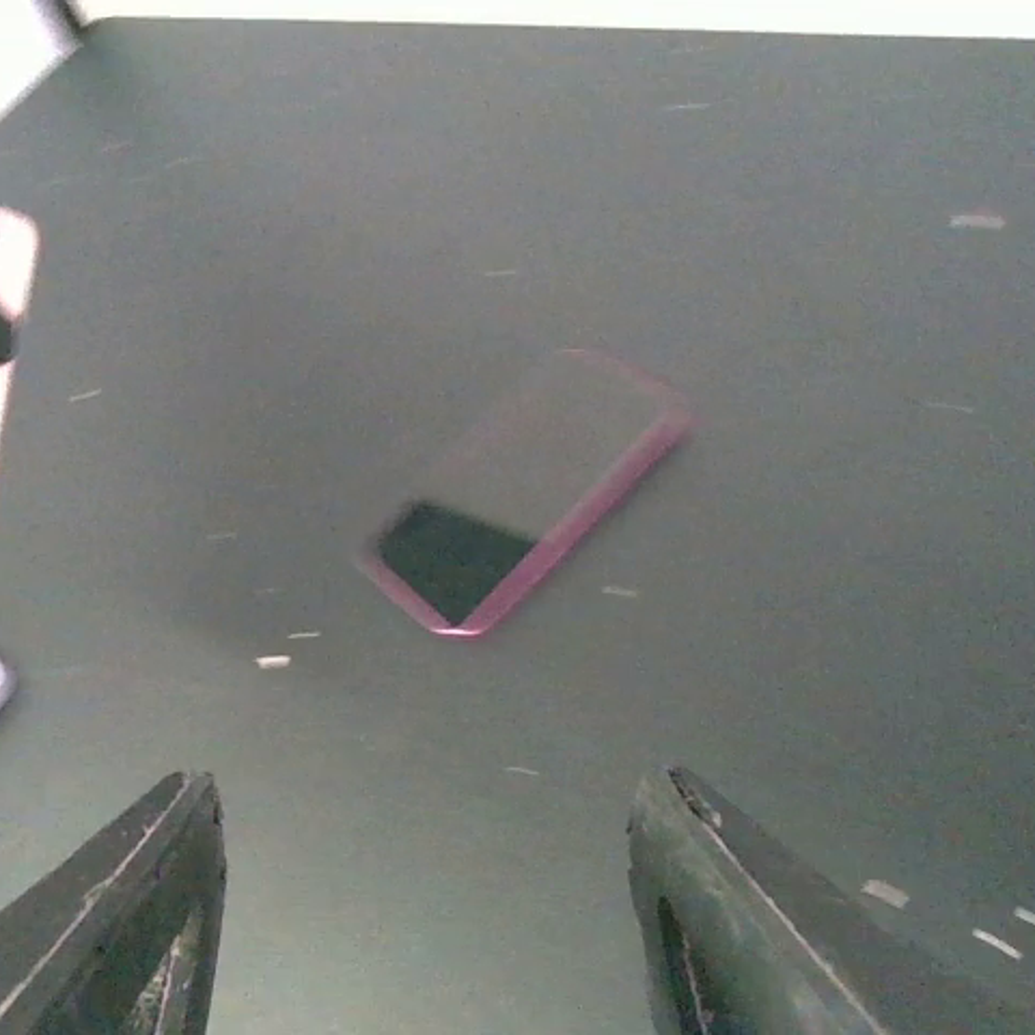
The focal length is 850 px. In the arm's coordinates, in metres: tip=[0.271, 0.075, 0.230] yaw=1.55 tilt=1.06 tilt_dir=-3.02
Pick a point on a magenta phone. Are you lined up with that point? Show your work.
Magenta phone: pixel (494, 516)
Spot straight below the gripper: (599, 991)
Gap right in the picture ≈ -0.024 m
Gap up in the picture ≈ 0.187 m
Picture right, in the arm's axes = (cos(yaw), sin(yaw)) = (cos(1.55), sin(1.55)) = (0.021, 1.000)
Picture up, in the arm's axes = (-sin(yaw), cos(yaw)) = (-1.000, 0.021)
Move = gap right · picture right + gap up · picture up = -0.024 · (0.021, 1.000) + 0.187 · (-1.000, 0.021) = (-0.188, -0.020) m
New position = tip + move = (0.271, 0.075) + (-0.188, -0.020) = (0.083, 0.055) m
Distance to move = √((-0.188)² + (-0.020)²) = 0.189 m
Lined up (within 0.02 m)? 0.189 ≥ 0.02, so no
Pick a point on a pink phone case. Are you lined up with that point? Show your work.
Pink phone case: pixel (667, 430)
Spot straight below the gripper: (599, 991)
Gap right in the picture ≈ 0.056 m
Gap up in the picture ≈ 0.221 m
Picture right, in the arm's axes = (cos(yaw), sin(yaw)) = (cos(1.55), sin(1.55)) = (0.021, 1.000)
Picture up, in the arm's axes = (-sin(yaw), cos(yaw)) = (-1.000, 0.021)
Move = gap right · picture right + gap up · picture up = 0.056 · (0.021, 1.000) + 0.221 · (-1.000, 0.021) = (-0.220, 0.061) m
New position = tip + move = (0.271, 0.075) + (-0.220, 0.061) = (0.051, 0.136) m
Distance to move = √((-0.220)² + 0.061²) = 0.228 m
Lined up (within 0.02 m)? 0.228 ≥ 0.02, so no
